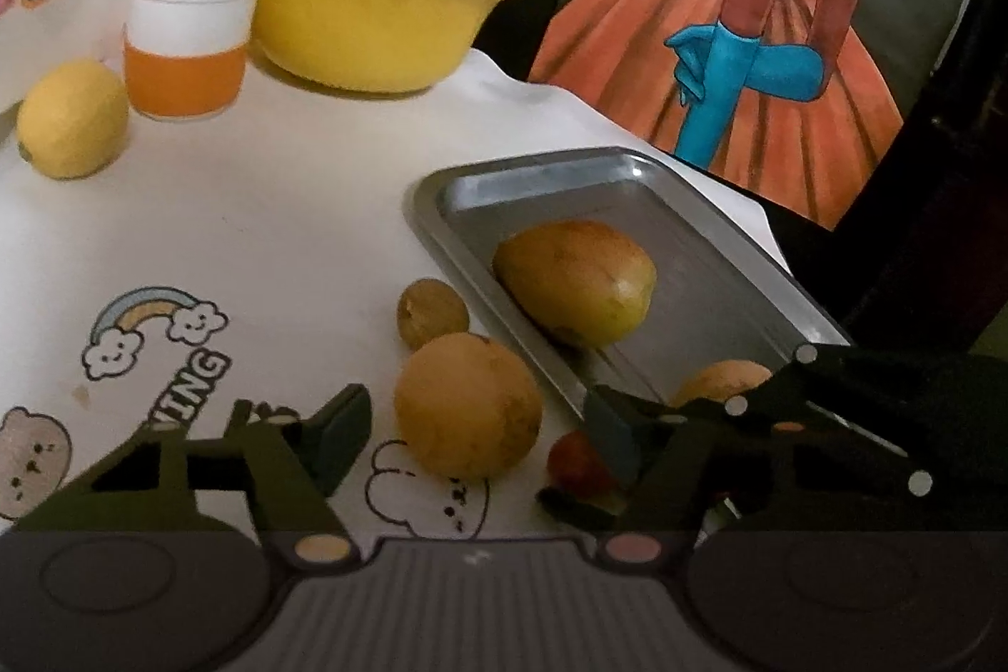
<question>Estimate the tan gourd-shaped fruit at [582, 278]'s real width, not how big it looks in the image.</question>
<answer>Roughly 5.8 centimetres.</answer>
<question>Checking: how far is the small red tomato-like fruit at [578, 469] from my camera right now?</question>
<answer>Roughly 15.9 centimetres.</answer>
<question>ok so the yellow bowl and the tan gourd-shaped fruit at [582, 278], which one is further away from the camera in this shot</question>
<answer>The yellow bowl.</answer>
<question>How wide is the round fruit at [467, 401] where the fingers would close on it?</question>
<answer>Roughly 4.3 centimetres.</answer>
